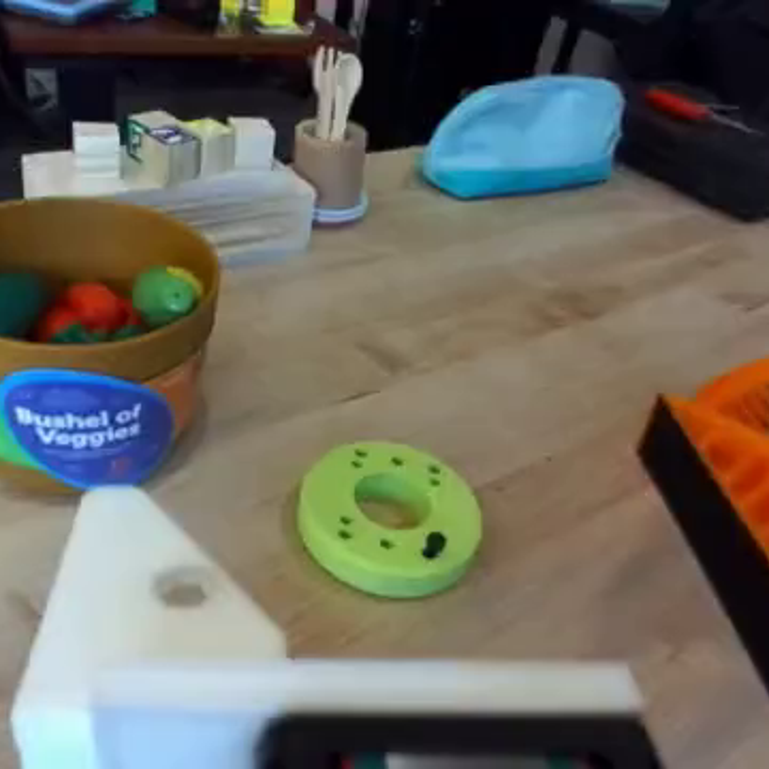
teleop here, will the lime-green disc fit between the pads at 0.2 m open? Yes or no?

Yes.

